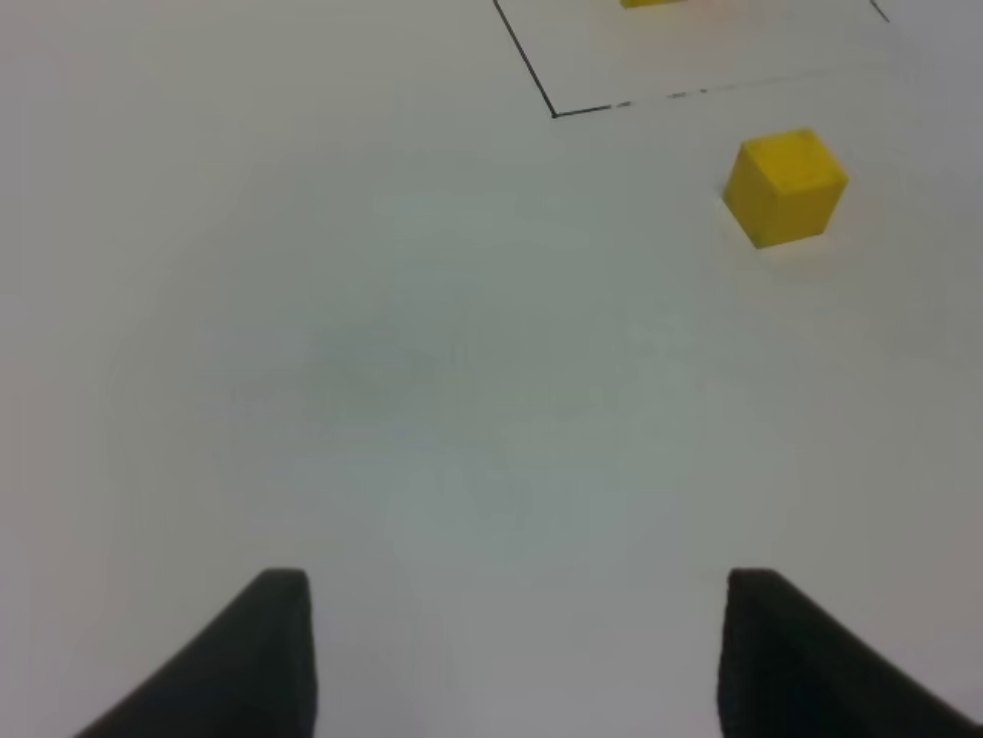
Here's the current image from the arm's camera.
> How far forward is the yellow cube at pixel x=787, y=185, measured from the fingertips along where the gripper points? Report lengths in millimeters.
348 mm.
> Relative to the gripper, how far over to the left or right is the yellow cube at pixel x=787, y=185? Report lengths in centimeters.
13.7 cm to the right.
